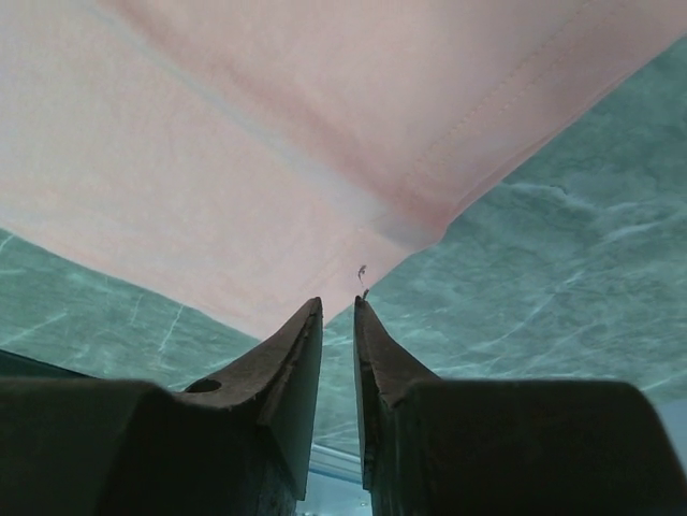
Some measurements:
1. Can you tell me which is farther away, pixel 503,301 or pixel 218,49?
pixel 503,301
2. What's the range from the camera to pixel 267,101 in inches? Number only.
5.6
3. Distance from pixel 267,101 to pixel 657,396 in inches? Number only.
12.4
4. Along the viewing direction, how far away is pixel 541,217 in inches? Number only.
6.8
5. Not the pixel distance, the real one: how far is pixel 218,49 from pixel 541,217 in inches? Number only.
5.4
6. Depth-wise, pixel 657,396 or pixel 247,294: which comes first?
pixel 247,294
7. Calculate the distance from pixel 503,301 to pixel 247,294. (Unit: inches) Number only.
5.3
8. So how far away from us is pixel 301,24 in this picture in inches? Number only.
4.9
